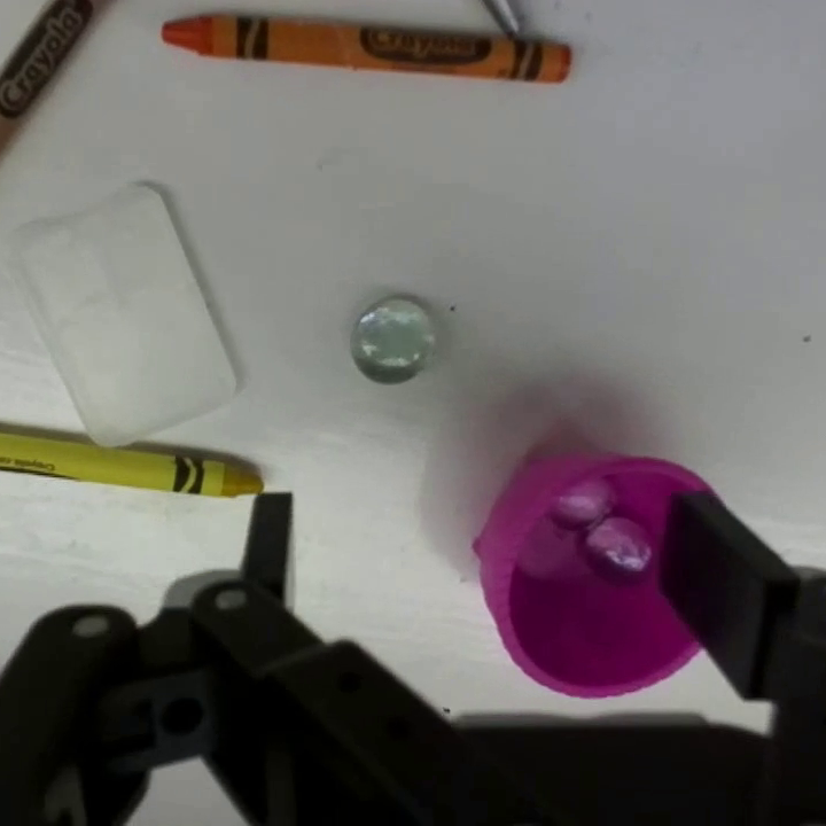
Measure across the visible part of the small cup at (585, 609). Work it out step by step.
Physical size ≈ 5.9 cm
Opposite edges: (580, 696), (596, 455)
Size in pixels = sqrt((596 - 580)^2 + (696 - 455)^2) = 242 px
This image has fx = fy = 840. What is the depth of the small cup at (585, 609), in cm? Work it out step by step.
Distance from the camera = focal length * physical size / size in pixels = 840 * 5.9 / 242 = 20.5 cm
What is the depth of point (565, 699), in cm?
24.7
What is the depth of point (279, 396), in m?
0.207
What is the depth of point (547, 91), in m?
0.198
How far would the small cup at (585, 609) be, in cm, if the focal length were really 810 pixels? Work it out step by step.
Distance from the camera = focal length * physical size / size in pixels = 810 * 5.9 / 242 = 19.7 cm
